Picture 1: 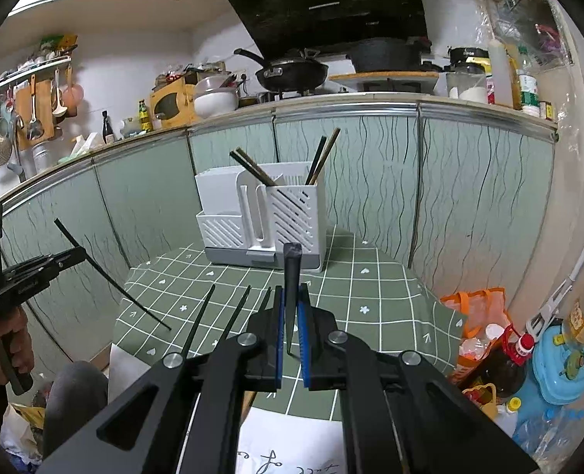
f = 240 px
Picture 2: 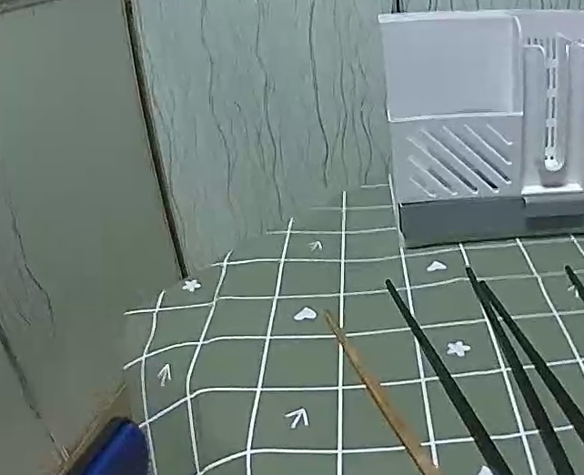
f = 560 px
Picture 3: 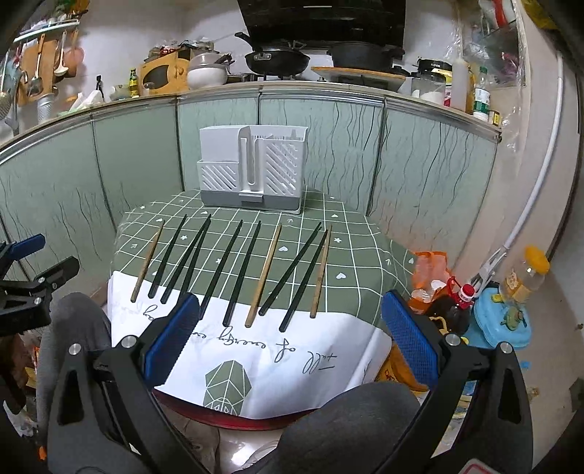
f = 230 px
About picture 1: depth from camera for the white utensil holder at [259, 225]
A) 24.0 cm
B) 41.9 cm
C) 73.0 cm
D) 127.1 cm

B

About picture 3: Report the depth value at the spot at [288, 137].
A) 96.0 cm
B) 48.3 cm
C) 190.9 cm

B

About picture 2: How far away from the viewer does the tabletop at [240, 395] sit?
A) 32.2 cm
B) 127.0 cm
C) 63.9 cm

A

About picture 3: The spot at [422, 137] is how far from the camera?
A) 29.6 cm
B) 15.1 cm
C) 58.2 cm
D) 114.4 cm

C

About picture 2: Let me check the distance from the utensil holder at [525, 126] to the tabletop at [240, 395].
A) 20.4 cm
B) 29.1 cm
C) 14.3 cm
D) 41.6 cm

B

